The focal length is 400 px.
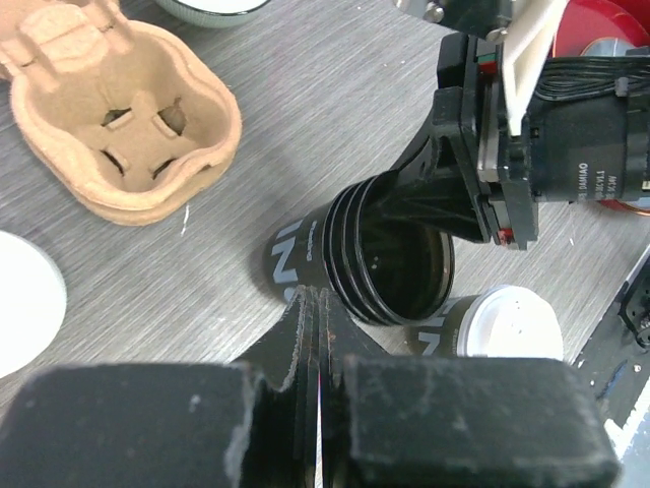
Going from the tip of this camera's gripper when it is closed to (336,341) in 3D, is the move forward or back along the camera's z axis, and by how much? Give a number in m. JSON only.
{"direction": "back", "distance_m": 0.057}

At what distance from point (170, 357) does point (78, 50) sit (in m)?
0.199

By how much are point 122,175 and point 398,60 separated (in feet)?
0.902

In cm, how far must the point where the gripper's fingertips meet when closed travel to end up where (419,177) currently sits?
8.7

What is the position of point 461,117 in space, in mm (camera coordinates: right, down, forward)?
(51, -48, 148)

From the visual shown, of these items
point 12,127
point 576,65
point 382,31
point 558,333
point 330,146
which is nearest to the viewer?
point 576,65

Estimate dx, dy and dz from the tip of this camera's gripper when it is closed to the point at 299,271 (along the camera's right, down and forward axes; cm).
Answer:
(-1.3, -0.3, 9.1)

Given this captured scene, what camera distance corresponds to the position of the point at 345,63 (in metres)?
0.360

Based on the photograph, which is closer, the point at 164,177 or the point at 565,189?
the point at 565,189

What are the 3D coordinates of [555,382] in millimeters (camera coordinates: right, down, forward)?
(19, 12, 33)

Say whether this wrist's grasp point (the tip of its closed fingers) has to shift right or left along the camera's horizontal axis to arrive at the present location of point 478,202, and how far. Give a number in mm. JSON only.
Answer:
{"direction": "right", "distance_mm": 75}

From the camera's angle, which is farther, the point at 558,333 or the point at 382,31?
the point at 382,31

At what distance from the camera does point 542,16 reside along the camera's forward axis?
0.379ft

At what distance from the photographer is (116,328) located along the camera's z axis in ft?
0.885

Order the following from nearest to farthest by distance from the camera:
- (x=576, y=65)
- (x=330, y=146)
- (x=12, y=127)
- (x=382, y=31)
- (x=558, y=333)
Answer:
1. (x=576, y=65)
2. (x=12, y=127)
3. (x=558, y=333)
4. (x=330, y=146)
5. (x=382, y=31)

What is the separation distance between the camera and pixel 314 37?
35.0cm

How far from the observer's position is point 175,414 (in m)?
0.031

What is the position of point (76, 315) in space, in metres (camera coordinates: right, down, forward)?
(-0.165, 0.046, 0.261)

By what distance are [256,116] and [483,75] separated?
0.207 metres

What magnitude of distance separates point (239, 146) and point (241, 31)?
98 mm

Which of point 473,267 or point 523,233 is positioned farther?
point 473,267

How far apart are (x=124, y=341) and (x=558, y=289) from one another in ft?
1.420

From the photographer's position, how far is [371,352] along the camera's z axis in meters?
0.085

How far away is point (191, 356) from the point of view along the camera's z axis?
287 millimetres

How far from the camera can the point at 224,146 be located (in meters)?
0.234

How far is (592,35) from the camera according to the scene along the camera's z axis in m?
0.515

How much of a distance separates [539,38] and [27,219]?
0.295m
